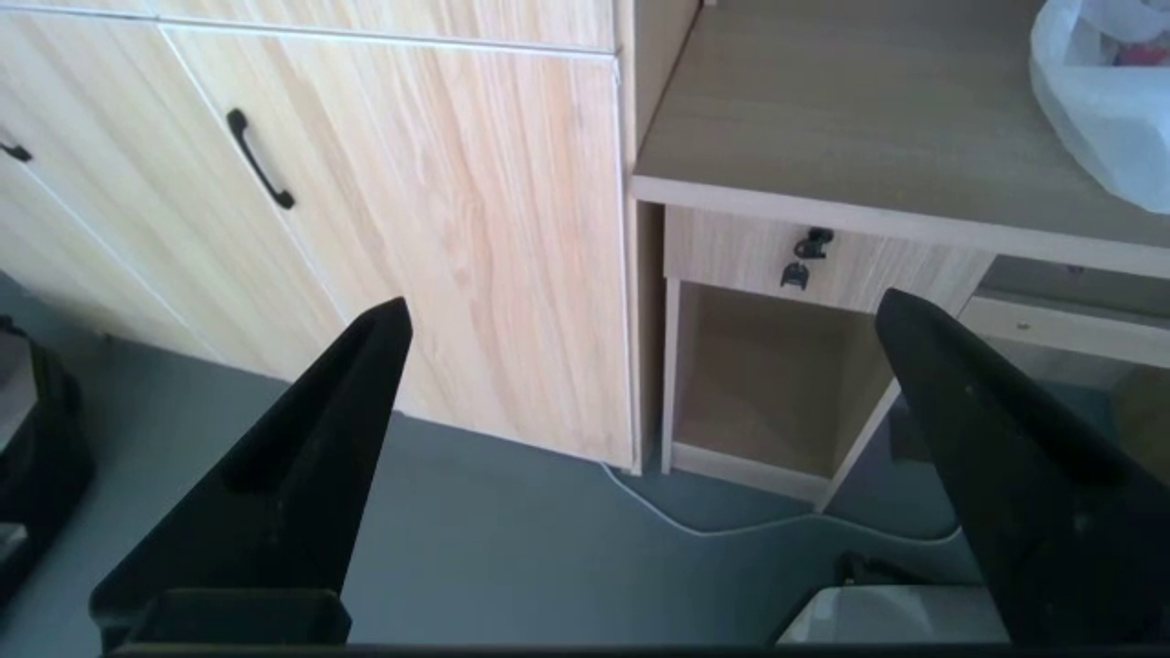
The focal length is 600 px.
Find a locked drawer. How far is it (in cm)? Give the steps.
Location: (750, 254)
Edge pixels: (666, 241), (971, 289)
Span in the image = √((971 - 666)² + (289 - 241)²) = 309 px
Actual span ≈ 28.4 cm
Depth = focal length × actual span / span in the image = 600 × 28.4 / 309 = 55.1 cm
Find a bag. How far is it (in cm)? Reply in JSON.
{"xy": [1103, 97], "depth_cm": 46.5}
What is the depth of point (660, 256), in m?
0.701
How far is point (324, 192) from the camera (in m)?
0.672
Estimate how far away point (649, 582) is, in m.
1.001
